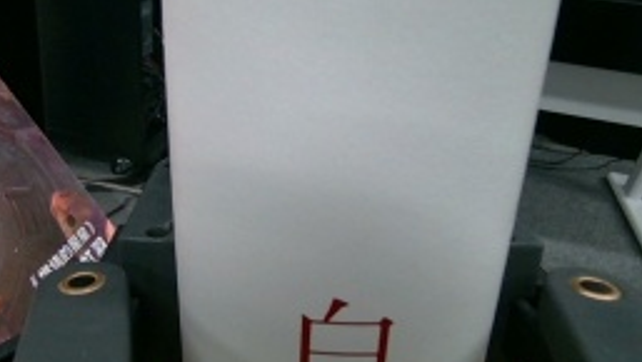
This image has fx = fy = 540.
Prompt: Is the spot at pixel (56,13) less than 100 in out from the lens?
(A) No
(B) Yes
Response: (B) Yes

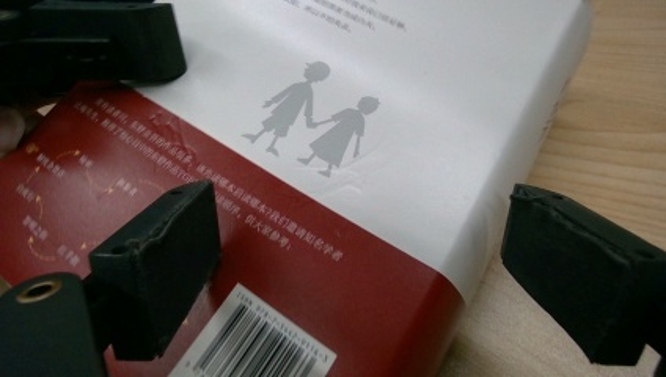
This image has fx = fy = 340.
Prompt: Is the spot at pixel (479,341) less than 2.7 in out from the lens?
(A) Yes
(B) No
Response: (B) No

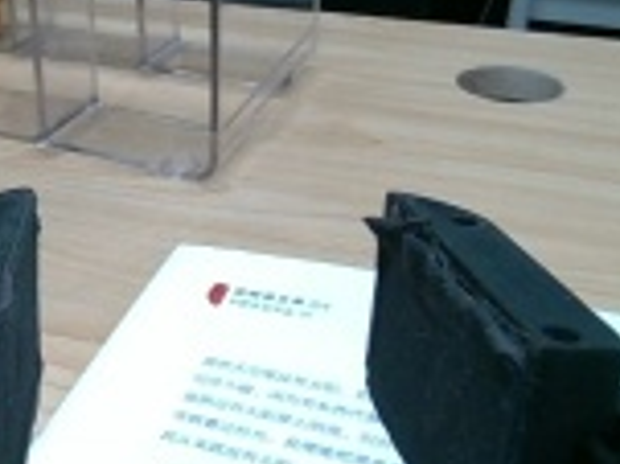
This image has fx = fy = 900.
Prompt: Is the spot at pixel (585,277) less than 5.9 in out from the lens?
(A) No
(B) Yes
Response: (A) No

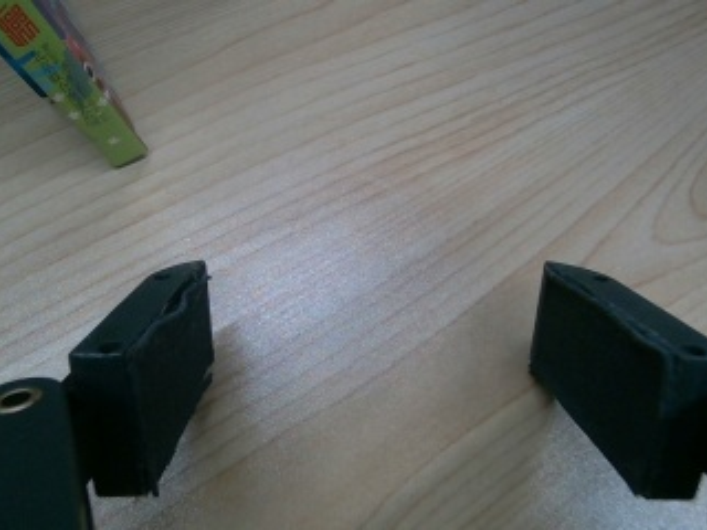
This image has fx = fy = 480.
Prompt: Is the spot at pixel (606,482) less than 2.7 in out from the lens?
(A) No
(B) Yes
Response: (A) No

